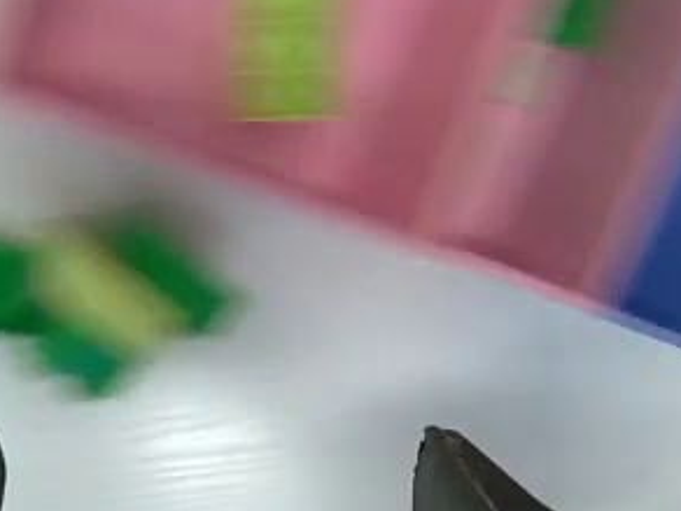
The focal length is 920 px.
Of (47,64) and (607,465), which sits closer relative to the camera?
(47,64)

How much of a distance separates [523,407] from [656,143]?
0.452 feet

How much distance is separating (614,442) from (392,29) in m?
0.231

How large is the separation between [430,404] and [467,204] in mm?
87

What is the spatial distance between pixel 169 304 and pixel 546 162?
169 mm

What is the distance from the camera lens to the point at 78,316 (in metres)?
0.292

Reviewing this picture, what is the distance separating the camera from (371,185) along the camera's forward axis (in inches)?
13.57

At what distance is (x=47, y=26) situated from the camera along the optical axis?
296 millimetres

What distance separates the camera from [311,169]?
0.350m

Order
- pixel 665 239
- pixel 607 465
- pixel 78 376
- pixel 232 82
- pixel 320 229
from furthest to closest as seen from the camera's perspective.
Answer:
pixel 607 465 → pixel 665 239 → pixel 320 229 → pixel 232 82 → pixel 78 376

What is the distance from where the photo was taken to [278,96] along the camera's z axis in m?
0.315

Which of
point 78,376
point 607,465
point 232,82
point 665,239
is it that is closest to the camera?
point 78,376

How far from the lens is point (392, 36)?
1.160 feet

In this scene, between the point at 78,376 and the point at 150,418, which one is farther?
the point at 150,418

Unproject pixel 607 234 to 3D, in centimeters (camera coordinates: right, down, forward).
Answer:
(9.4, -0.6, 34.5)

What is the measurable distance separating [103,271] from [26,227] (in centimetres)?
3.8

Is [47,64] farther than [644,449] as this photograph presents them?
No

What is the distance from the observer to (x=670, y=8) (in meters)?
0.360

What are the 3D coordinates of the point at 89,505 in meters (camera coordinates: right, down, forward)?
(-0.097, 0.096, 0.339)

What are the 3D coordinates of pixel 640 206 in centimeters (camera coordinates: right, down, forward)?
(10.3, -1.6, 33.9)

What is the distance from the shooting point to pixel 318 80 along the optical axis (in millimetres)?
320

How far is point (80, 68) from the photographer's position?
304 millimetres

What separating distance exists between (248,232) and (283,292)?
0.029 meters
